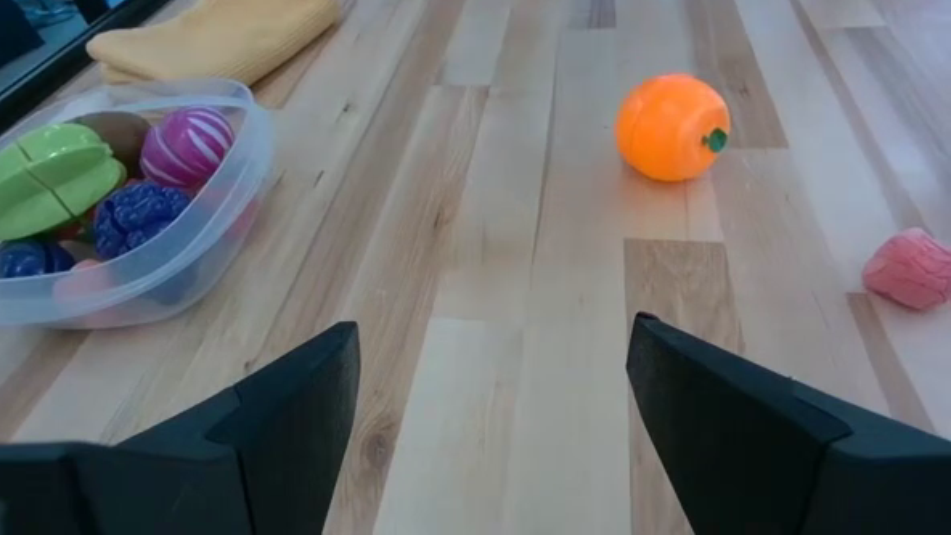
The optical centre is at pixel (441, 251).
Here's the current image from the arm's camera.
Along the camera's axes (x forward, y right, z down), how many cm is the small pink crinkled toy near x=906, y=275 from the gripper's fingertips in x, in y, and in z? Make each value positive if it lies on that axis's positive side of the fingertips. (9.9, 17.9, -0.9)
